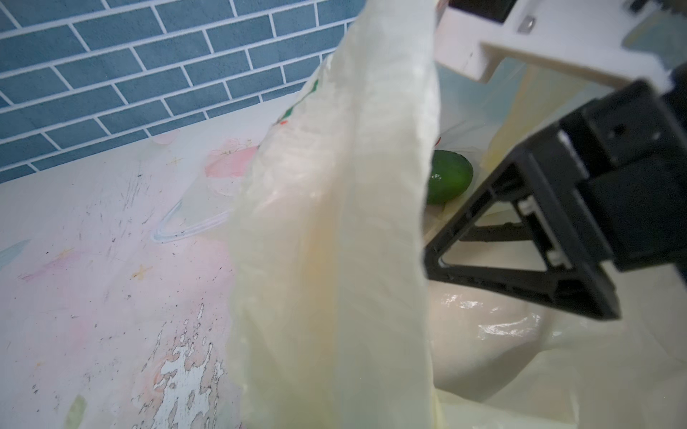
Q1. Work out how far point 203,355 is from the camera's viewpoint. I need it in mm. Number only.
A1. 231

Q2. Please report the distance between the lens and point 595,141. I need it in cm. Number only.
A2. 7.4

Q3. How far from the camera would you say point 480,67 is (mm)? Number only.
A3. 95

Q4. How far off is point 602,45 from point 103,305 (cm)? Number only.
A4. 42.5

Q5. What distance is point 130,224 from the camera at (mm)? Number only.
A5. 348

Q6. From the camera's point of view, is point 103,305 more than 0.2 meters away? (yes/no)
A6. yes

